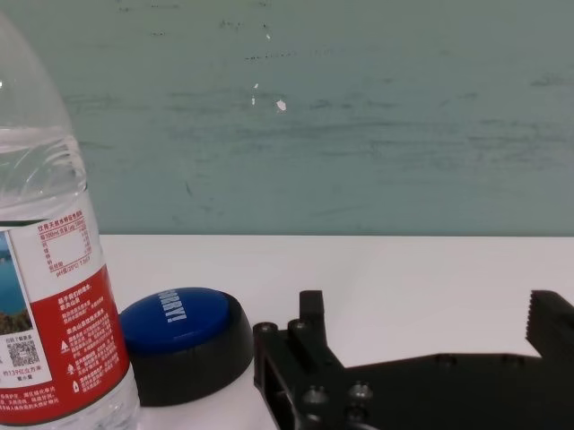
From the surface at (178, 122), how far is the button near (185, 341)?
28.3cm
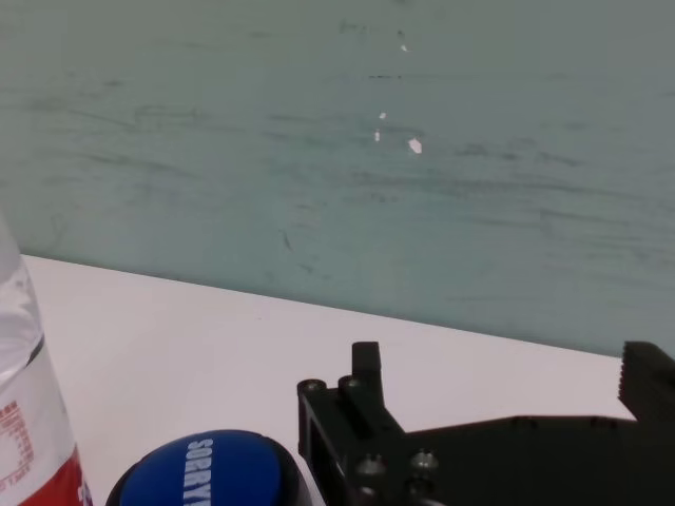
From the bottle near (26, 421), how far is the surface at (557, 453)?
13.7cm
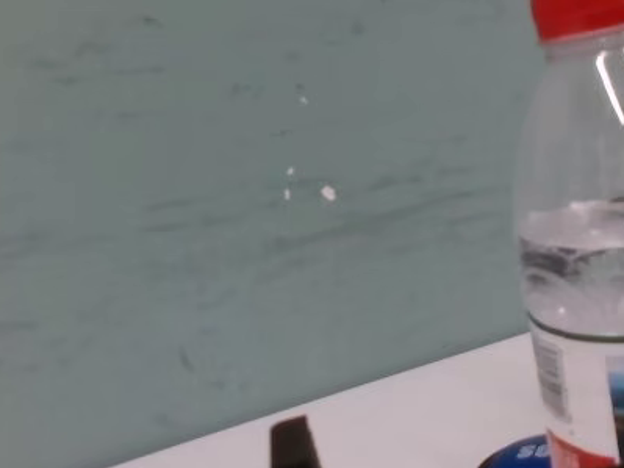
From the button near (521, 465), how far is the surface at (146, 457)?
24.0cm
